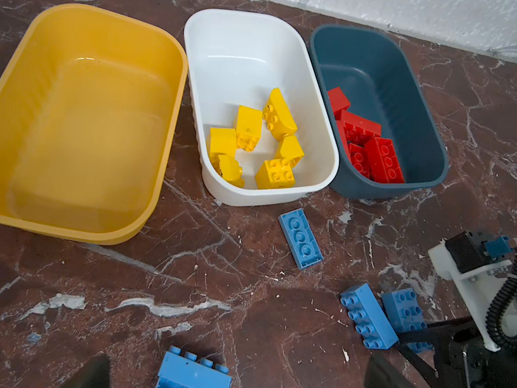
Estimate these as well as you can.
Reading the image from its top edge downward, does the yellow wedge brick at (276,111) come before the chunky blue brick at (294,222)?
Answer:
yes
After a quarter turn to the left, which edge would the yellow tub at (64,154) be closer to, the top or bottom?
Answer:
bottom
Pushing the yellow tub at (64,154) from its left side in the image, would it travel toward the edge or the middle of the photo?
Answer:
the middle
